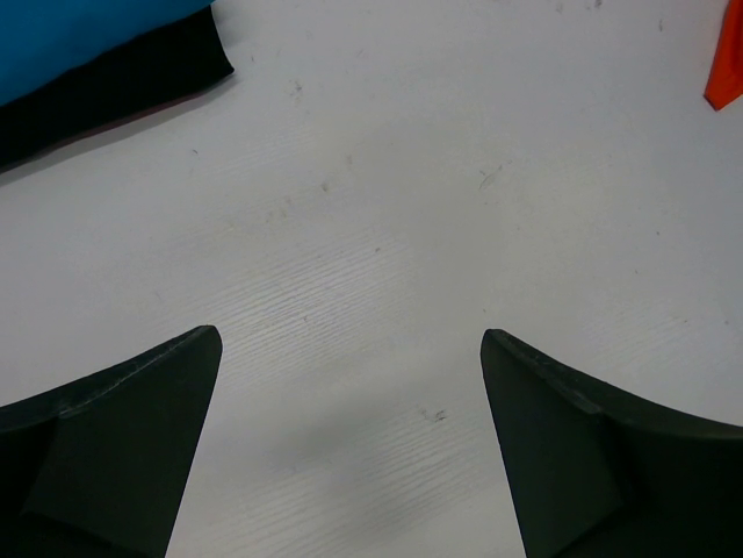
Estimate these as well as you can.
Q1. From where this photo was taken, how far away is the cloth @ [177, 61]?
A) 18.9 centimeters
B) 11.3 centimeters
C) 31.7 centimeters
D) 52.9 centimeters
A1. C

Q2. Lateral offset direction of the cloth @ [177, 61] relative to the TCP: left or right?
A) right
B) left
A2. B

